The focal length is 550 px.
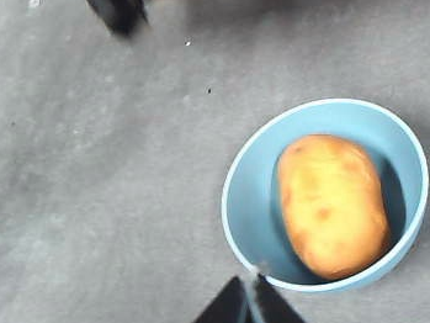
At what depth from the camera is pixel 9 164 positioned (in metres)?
0.527

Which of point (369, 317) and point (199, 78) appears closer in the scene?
point (369, 317)

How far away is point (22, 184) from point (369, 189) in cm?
32.7

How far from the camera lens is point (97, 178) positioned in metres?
0.468

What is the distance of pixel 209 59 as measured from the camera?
477 millimetres

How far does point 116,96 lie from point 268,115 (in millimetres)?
157

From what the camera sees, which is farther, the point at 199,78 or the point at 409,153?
the point at 199,78

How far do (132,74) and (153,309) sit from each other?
0.224 meters

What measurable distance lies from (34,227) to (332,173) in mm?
278

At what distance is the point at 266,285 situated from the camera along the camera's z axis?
0.401 feet

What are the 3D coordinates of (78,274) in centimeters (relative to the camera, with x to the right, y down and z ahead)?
(-10.4, 8.6, 42.8)

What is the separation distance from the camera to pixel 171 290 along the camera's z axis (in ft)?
1.263

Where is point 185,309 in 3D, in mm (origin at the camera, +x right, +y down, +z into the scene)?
(-20, 100, 372)

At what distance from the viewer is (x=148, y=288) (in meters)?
0.394

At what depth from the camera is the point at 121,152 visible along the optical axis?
47.1 centimetres

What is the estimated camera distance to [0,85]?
59.5 cm
